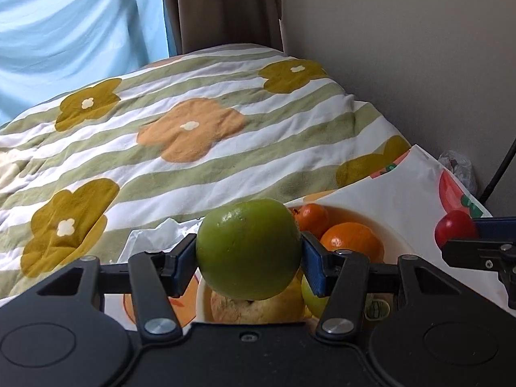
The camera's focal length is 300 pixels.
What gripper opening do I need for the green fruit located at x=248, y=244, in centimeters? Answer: ~4.7cm
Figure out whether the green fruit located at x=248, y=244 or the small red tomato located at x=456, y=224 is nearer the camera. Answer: The green fruit
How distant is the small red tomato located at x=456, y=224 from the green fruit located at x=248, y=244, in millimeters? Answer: ~139mm
